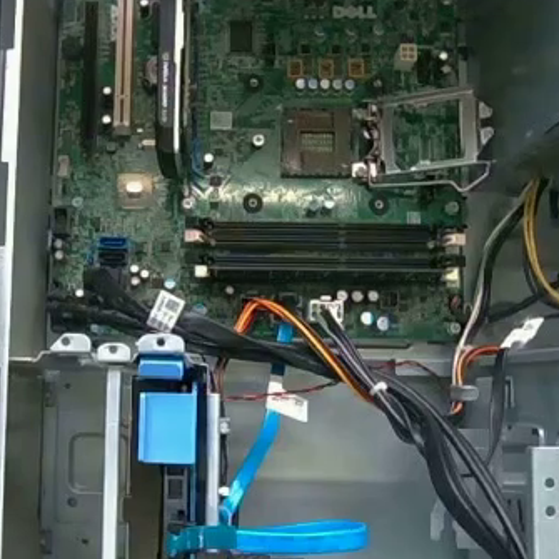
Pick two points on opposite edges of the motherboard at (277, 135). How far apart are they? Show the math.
Actual size ≈ 24.1 cm
Edges: (59, 126), (466, 143)
Size in pixels = √((466 - 59)² + (143 - 126)²) = 407 px
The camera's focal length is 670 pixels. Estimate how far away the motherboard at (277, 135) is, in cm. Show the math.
Distance = focal length · actual size / size in pixels = 670 · 24.1 / 407 = 39.7 cm
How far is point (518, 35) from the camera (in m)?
0.339
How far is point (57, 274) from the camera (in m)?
0.396
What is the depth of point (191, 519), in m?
0.245
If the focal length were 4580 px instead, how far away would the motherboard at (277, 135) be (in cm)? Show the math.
Distance = focal length · actual size / size in pixels = 4580 · 24.1 / 407 = 271.2 cm
